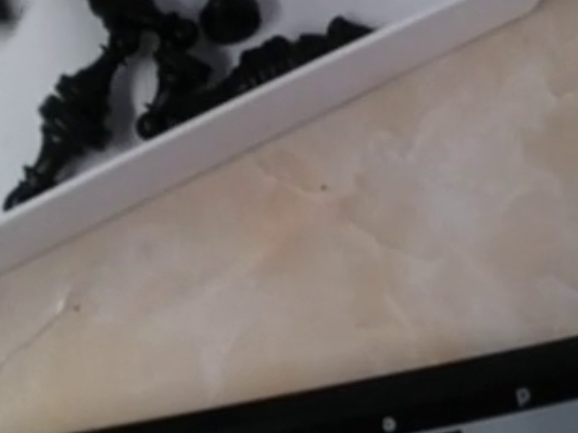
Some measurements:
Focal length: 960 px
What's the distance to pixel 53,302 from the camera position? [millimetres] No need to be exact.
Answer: roughly 237 millimeters
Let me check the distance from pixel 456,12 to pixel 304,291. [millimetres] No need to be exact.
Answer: roughly 77 millimeters
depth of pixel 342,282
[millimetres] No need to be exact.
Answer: roughly 237 millimeters
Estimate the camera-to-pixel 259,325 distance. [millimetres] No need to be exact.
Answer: roughly 235 millimeters
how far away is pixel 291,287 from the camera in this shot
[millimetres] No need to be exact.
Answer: roughly 237 millimeters
